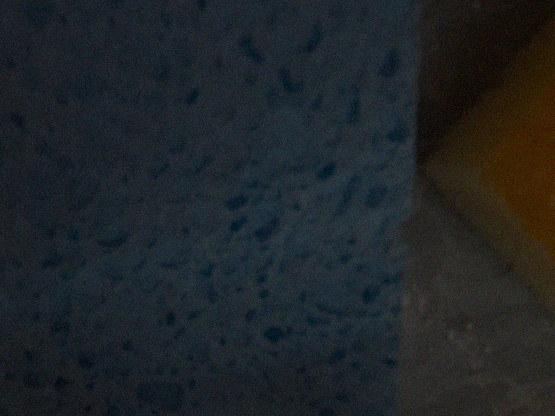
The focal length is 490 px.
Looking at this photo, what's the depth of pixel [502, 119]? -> It's 8.1 cm away.
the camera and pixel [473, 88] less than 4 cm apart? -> Nope.
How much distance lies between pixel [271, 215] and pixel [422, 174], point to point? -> Around 3.2 cm.
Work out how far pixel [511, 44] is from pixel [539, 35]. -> Roughly 0.3 cm in a straight line.
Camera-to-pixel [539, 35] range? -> Close to 9.1 cm.
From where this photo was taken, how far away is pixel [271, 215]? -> Roughly 7.0 cm from the viewpoint.
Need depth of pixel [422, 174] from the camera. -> Depth: 9.1 cm.
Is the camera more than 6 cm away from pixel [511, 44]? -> Yep.
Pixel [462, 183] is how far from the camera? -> Close to 8.1 cm.
